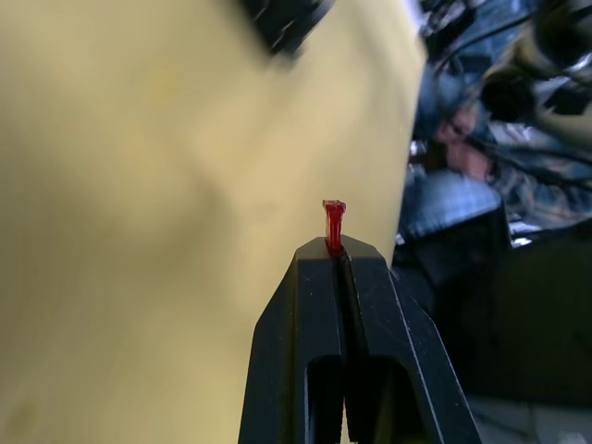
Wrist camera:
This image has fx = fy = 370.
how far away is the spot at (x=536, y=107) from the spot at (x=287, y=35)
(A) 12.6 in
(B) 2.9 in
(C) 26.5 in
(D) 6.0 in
A
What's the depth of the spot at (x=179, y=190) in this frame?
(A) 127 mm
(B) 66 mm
A
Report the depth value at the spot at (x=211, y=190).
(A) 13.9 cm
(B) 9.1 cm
A
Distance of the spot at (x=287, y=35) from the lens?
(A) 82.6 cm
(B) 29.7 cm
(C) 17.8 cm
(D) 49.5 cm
C
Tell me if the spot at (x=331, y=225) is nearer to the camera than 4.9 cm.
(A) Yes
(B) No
B
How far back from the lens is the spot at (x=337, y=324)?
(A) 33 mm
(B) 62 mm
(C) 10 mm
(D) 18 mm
B
